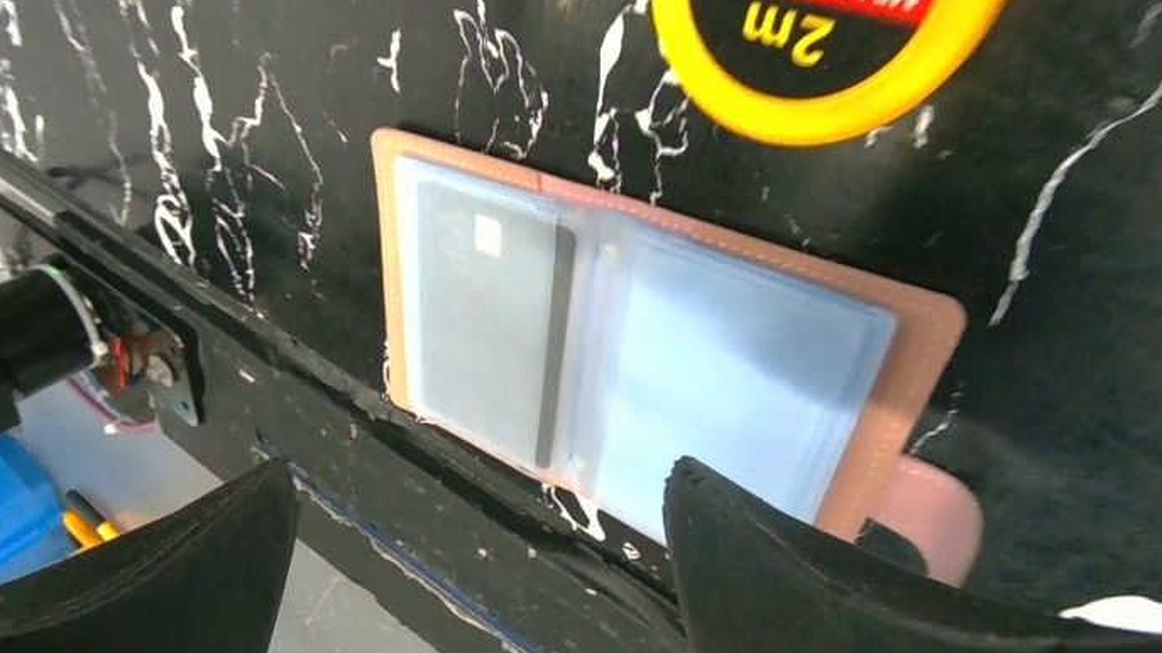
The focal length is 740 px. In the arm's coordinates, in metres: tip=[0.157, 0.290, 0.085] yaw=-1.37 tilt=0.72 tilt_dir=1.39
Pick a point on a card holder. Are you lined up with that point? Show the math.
Card holder: at (618, 339)
Going straight down, the gripper lands at: (634, 339)
Gap right in the picture ≈ -0.005 m
Gap up in the picture ≈ -0.002 m
Picture right, in the arm's axes = (cos(yaw), sin(yaw)) = (cos(-1.37), sin(-1.37)) = (0.199, -0.980)
Picture up, in the arm's axes = (-sin(yaw), cos(yaw)) = (0.980, 0.199)
Move = gap right × picture right + gap up × picture up = -0.005 × (0.199, -0.980) + (-0.002) × (0.980, 0.199) = (-0.003, 0.005) m
New position = tip + move = (0.157, 0.290) + (-0.003, 0.005) = (0.154, 0.295) m
Distance to move = √((-0.003)² + 0.005²) = 0.006 m
Lined up (within 0.02 m)? 0.006 < 0.02, so yes
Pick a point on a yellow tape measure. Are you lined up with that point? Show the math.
Yellow tape measure: at (811, 49)
Going straight down, the gripper lands at: (634, 339)
Gap right in the picture ≈ 0.031 m
Gap up in the picture ≈ 0.077 m
Picture right, in the arm's axes = (cos(yaw), sin(yaw)) = (cos(-1.37), sin(-1.37)) = (0.199, -0.980)
Picture up, in the arm's axes = (-sin(yaw), cos(yaw)) = (0.980, 0.199)
Move = gap right × picture right + gap up × picture up = 0.031 × (0.199, -0.980) + 0.077 × (0.980, 0.199) = (0.082, -0.015) m
New position = tip + move = (0.157, 0.290) + (0.082, -0.015) = (0.239, 0.275) m
Distance to move = √(0.082² + (-0.015)²) = 0.083 m
Lined up (within 0.02 m)? 0.083 ≥ 0.02, so no
